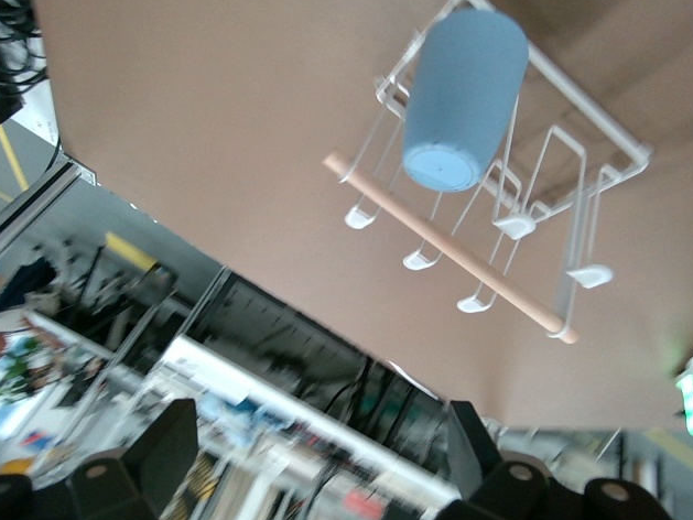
[request] Given the wooden rod at (477, 268) and the cup at (462, 100), return the one farther from the camera.
A) the wooden rod
B) the cup
[reply] A
[request] Given the spot at (542, 508) and the spot at (95, 12), return the one farther from the camera.
A) the spot at (95, 12)
B) the spot at (542, 508)
[reply] A
[request] Given the spot at (332, 78) and the spot at (443, 303), return the one farther from the camera.
A) the spot at (443, 303)
B) the spot at (332, 78)
[reply] A
[request] Say the depth of the spot at (239, 136).
A) 59.1 centimeters
B) 107.1 centimeters
C) 32.6 centimeters
D) 18.0 centimeters
[reply] A
[request] How far into the scene is the spot at (359, 152), counting from the camera?
A) 83.3 centimeters
B) 31.9 centimeters
C) 134.5 centimeters
D) 51.6 centimeters
[reply] D
[request] How far away from the viewer does the spot at (129, 68) sit?
A) 115.6 centimeters
B) 57.1 centimeters
[reply] B
